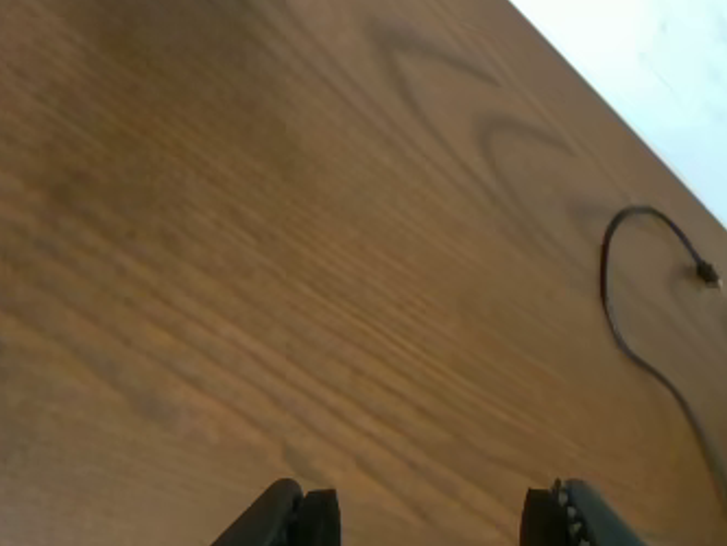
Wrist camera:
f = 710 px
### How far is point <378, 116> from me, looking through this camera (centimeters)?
Its depth is about 41.8 cm.

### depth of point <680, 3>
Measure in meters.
About 0.448 m from the camera.

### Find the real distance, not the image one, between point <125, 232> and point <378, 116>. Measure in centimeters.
Around 16.4 cm.

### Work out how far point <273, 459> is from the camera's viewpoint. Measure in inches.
I'd estimate 14.0 in.

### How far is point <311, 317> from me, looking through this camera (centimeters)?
About 37.7 cm from the camera.

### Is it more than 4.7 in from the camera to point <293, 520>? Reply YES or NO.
NO

